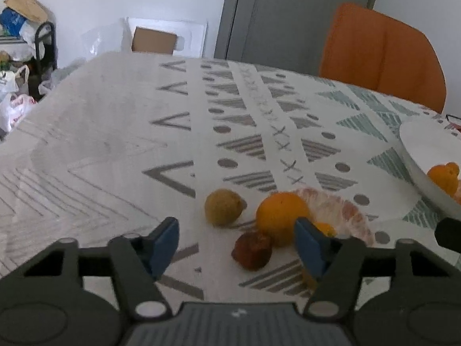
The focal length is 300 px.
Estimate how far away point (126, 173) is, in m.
0.23
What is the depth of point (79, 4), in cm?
135.9
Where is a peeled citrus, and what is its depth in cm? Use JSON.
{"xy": [340, 214], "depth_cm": 22.3}
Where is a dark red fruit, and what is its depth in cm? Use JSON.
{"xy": [253, 250], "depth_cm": 18.1}
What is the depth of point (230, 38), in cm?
160.0
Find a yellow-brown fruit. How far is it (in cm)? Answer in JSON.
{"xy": [222, 212], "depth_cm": 20.3}
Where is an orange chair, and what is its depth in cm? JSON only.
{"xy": [380, 55], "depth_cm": 77.5}
